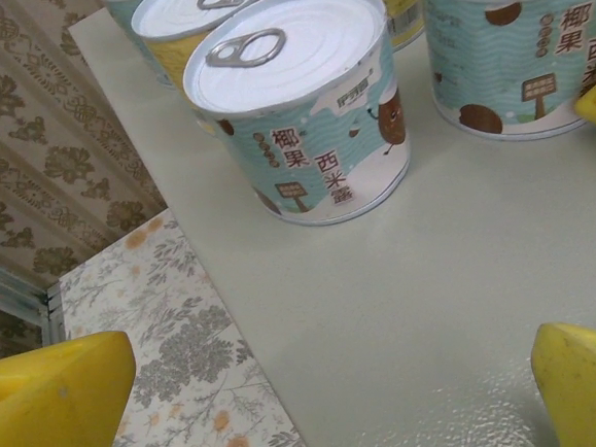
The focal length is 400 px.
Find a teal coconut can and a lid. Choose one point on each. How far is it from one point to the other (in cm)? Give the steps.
Teal coconut can: at (528, 29), depth ≈ 12.6 cm
Lid: at (294, 42), depth ≈ 14.0 cm
Offset in the image plane ≈ 7.5 cm
Depth offset = 14.0 − 12.6 = 1.4 cm
Total distance = √(offset in the image plane² + depth offset²) = √(7.5² + 1.4²) = 7.6 cm
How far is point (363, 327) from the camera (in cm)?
13.3
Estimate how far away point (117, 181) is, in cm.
67.0
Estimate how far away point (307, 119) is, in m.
0.123
